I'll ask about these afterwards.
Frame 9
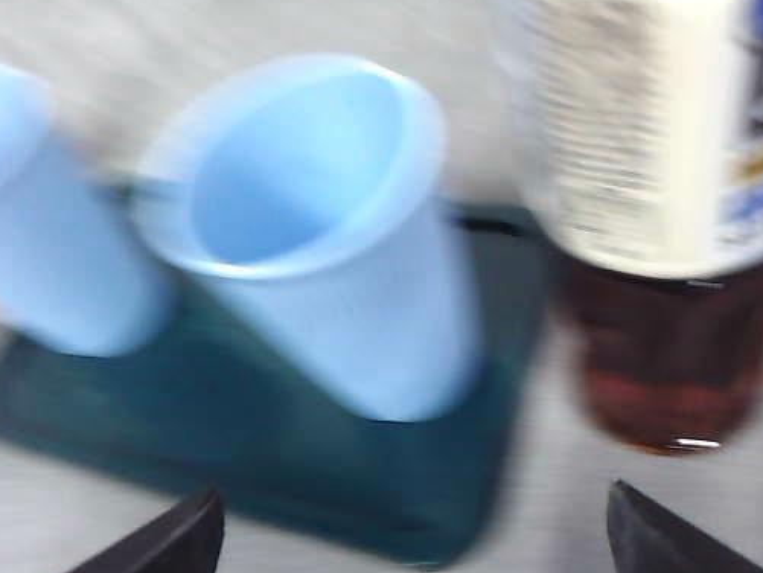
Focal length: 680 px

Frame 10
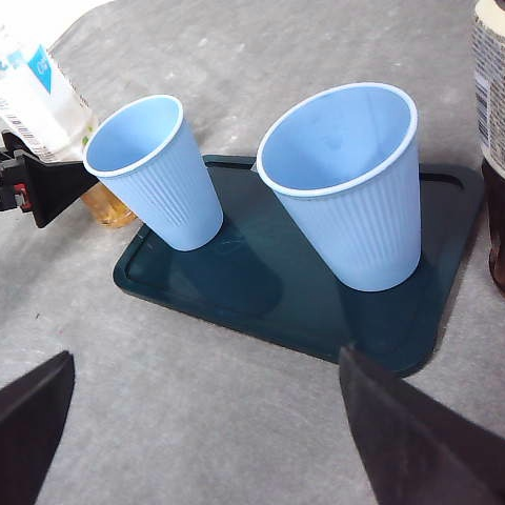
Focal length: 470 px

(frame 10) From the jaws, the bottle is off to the right as seen in the photo.
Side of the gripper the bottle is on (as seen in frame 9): right
